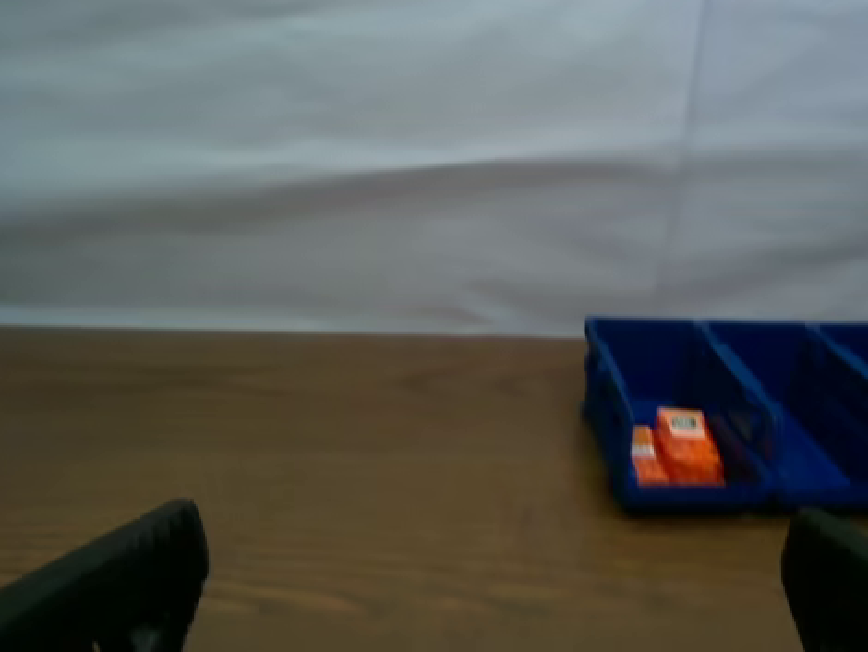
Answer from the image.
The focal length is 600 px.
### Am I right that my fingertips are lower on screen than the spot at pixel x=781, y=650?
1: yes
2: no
2

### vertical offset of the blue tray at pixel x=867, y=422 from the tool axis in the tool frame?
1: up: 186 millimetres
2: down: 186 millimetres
2

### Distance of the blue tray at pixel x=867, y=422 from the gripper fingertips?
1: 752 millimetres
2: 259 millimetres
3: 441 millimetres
3

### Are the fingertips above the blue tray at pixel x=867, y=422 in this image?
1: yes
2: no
2

